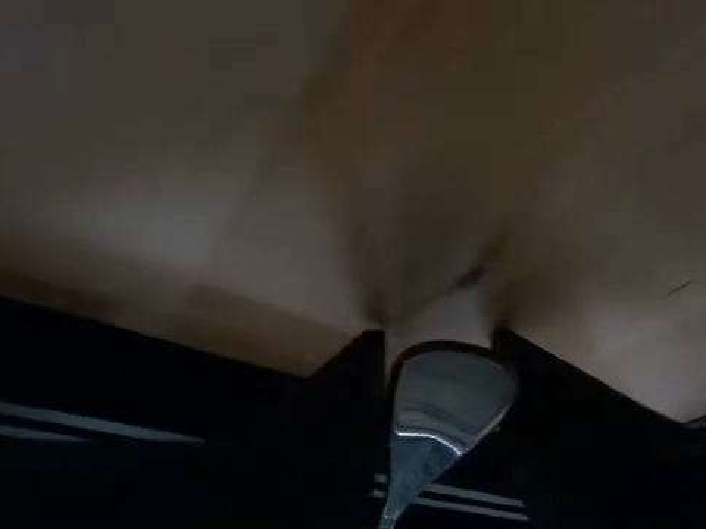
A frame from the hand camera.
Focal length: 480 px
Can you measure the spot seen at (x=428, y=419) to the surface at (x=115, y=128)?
0.07 m.
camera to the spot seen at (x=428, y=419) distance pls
0.09 m.
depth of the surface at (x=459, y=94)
0.06 m.
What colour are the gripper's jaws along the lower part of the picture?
Black
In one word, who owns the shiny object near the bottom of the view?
Unknown
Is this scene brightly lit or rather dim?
It is rather dim, with much of the picture in shadow.
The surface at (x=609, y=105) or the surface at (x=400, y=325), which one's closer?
The surface at (x=609, y=105).
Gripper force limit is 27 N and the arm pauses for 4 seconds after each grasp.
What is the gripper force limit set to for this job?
27 N
